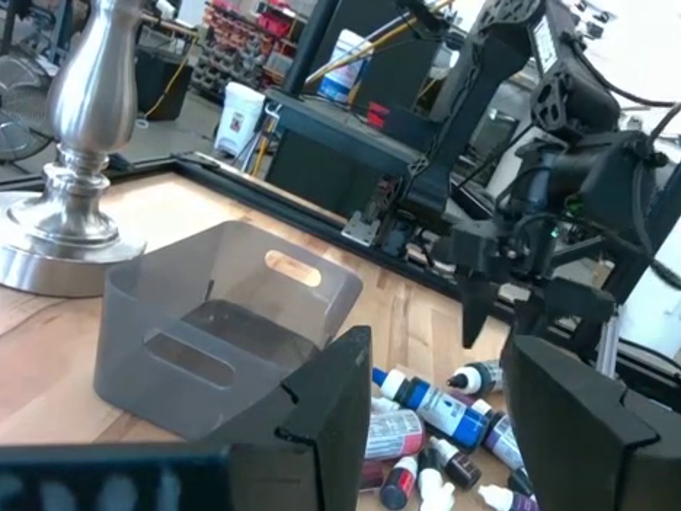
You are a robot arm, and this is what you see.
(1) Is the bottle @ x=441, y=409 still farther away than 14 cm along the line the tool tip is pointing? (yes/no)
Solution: yes
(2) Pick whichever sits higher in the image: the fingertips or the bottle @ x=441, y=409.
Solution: the fingertips
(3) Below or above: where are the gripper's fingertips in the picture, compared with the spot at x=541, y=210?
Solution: below
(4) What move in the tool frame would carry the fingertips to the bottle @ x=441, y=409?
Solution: 2.5 cm right, 19.2 cm down and 23.4 cm forward
